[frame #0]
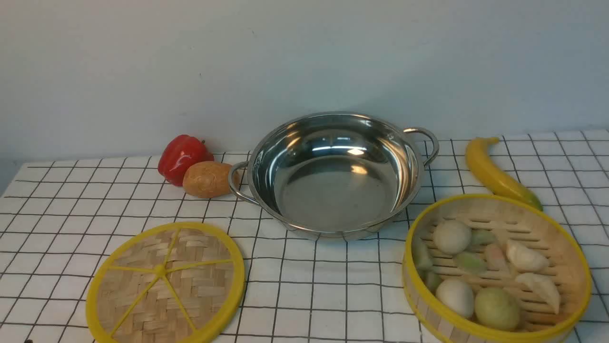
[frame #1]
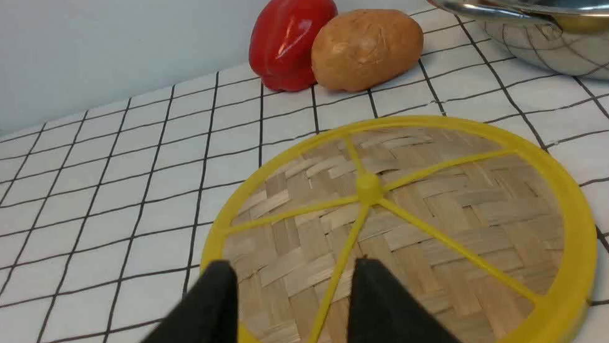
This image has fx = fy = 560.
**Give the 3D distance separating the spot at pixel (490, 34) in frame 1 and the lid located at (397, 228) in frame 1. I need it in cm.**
About 20.1 cm

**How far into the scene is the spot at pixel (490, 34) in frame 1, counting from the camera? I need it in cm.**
About 42.6 cm

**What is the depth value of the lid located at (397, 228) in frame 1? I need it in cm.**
About 30.4 cm

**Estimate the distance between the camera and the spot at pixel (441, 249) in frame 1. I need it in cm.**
About 28.8 cm

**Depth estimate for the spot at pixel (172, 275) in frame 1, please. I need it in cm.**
About 36.4 cm

